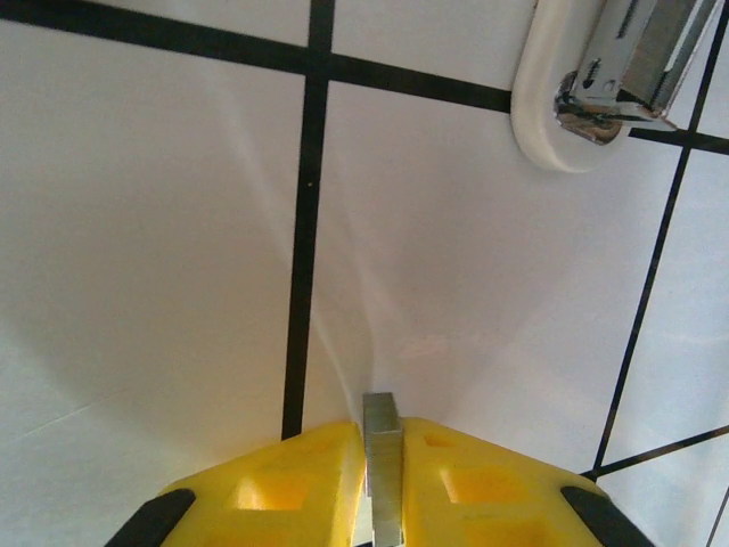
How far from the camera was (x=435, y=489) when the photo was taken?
64mm

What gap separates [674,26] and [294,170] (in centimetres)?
6.9

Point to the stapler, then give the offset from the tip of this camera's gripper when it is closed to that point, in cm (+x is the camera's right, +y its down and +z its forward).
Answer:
(592, 80), offset (3.7, -6.8, -1.7)

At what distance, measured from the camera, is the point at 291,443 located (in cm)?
8.0

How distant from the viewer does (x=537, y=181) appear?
9.4 centimetres

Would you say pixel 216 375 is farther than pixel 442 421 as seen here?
No

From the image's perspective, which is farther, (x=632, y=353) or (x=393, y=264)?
(x=632, y=353)

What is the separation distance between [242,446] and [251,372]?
0.01m

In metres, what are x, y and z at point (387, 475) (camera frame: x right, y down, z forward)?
(0.004, 0.037, 0.084)

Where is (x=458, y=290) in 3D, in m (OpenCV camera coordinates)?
(0.020, 0.002, 0.093)

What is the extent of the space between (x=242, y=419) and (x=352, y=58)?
0.209 feet

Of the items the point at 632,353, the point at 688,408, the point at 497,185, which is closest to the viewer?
the point at 497,185

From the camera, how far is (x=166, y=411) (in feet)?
0.24

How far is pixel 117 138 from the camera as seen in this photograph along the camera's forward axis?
0.196 feet

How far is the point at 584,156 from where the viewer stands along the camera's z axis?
86 millimetres

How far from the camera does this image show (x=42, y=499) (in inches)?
2.71

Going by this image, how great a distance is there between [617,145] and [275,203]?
0.228 feet

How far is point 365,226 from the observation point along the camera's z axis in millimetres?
80
